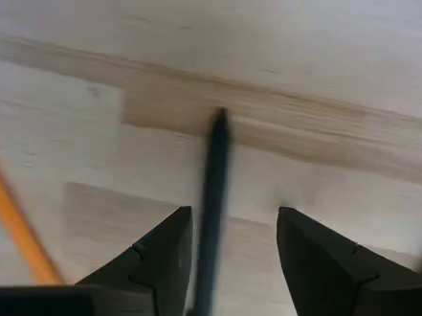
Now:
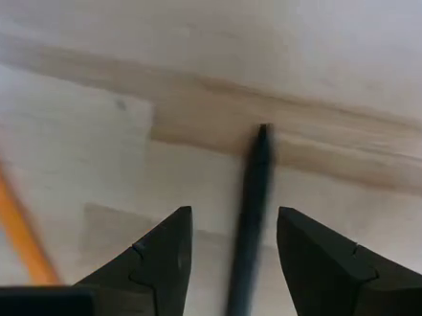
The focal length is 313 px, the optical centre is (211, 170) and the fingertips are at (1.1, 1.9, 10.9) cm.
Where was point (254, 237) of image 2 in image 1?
[217, 210]
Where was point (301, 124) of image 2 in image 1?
[255, 108]
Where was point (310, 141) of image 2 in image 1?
[262, 122]
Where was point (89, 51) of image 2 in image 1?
[63, 44]
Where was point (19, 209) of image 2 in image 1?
[6, 188]
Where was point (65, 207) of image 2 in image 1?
[47, 185]
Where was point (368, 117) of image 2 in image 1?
[314, 102]
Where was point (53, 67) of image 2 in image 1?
[30, 58]
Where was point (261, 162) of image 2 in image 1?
[222, 143]
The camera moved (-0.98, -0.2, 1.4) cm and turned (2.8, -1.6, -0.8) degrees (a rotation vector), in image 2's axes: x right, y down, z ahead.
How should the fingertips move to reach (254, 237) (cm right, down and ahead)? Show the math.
Match in image 1: (217, 210)
Lens distortion: small
Corrected for the turn = (217, 210) rotated by (-2.8, 1.6, 0.8) degrees = (225, 226)
Shift in x = 225 - 254 = -29 px
Pixels from centre = 225 - 211 = 14 px
Depth = (focal length * move right - pixels from centre * move ahead) / shift = (313 * (-0.98) - 14 * 1.4) / (-29) = (-306.74 - 19.6) / (-29) = -326.34 / (-29) = 11.3 cm
Right of the camera = (x - centre x) * depth / focal length = (254 - 211) * 11.3 / 313 = 1.6 cm
Down from the camera = (y - centre y) * depth / focal length = (237 - 170) * 11.3 / 313 = 2.4 cm
Offset = (right, down, depth) - fingertips = (1.6, 2.4, 11.3) - (1.1, 1.9, 10.9) = (0.5, 0.5, 0.4) cm
Between the fingers? yes
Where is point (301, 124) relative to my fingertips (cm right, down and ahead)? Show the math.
Match in image 1: (255, 108)
Lens distortion: small
Corrected for the turn = (255, 108) rotated by (-2.8, 1.6, 0.8) degrees = (264, 124)
Shift in x = 264 - 301 = -37 px
Pixels from centre = 264 - 211 = 53 px
Depth = (focal length * move right - pixels from centre * move ahead) / shift = (313 * (-0.98) - 53 * 1.4) / (-37) = (-306.74 - 74.2) / (-37) = -380.94 / (-37) = 10.3 cm
Right of the camera = (x - centre x) * depth / focal length = (301 - 211) * 10.3 / 313 = 3.0 cm
Down from the camera = (y - centre y) * depth / focal length = (124 - 170) * 10.3 / 313 = -1.5 cm
Offset = (right, down, depth) - fingertips = (3.0, -1.5, 10.3) - (1.1, 1.9, 10.9) = (1.9, -3.4, -0.6) cm
Between the fingers? no
